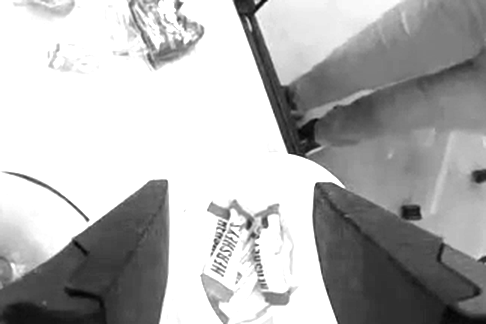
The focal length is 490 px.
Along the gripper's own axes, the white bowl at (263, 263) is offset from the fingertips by 45 millimeters right, 212 millimeters down and 263 millimeters forward.
